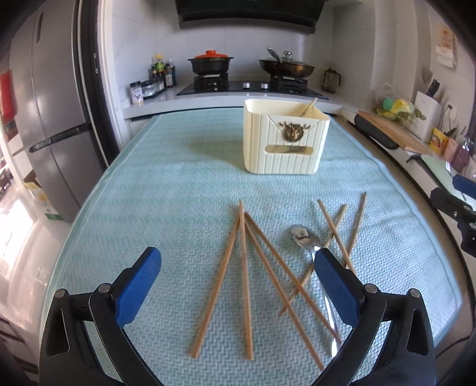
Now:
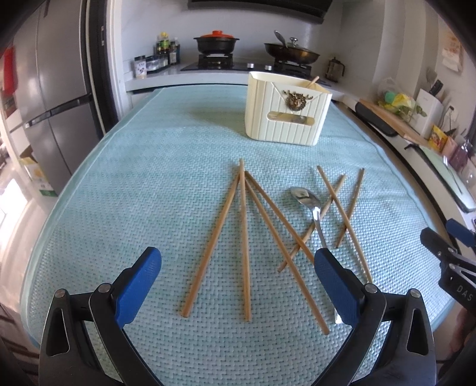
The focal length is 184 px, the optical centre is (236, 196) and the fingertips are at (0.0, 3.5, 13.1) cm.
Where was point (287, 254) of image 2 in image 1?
[286, 300]
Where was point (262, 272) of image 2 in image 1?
[263, 316]
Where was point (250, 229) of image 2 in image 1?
[250, 275]
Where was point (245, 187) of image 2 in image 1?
[245, 230]
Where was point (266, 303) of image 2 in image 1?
[266, 344]
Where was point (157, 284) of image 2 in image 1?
[167, 329]
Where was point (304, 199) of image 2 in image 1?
[304, 239]
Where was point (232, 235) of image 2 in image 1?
[234, 282]
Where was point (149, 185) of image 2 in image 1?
[152, 231]
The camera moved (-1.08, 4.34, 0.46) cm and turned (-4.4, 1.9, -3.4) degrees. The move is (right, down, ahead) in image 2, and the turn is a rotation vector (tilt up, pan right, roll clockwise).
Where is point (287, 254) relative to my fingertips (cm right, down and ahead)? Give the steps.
Match in image 1: (286, 300)
Lens distortion: too large to triangulate
Depth by eye ≈ 18.5 cm
Right of the camera ≈ 5.5 cm
Down from the camera ≈ 6.2 cm
From the fingertips = (right, down, depth) - fingertips = (5.5, 6.2, 18.5) - (0.0, 3.5, 13.1) = (5.5, 2.7, 5.4) cm
Is that point where the fingertips would close? no
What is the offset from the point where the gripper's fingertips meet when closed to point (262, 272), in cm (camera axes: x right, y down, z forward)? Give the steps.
Match in image 1: (263, 316)
Lens distortion: too large to triangulate
Depth by eye ≈ 18.1 cm
Right of the camera ≈ 2.8 cm
Down from the camera ≈ 7.9 cm
From the fingertips = (right, down, depth) - fingertips = (2.8, 7.9, 18.1) - (0.0, 3.5, 13.1) = (2.8, 4.4, 5.0) cm
Is that point where the fingertips would close? no
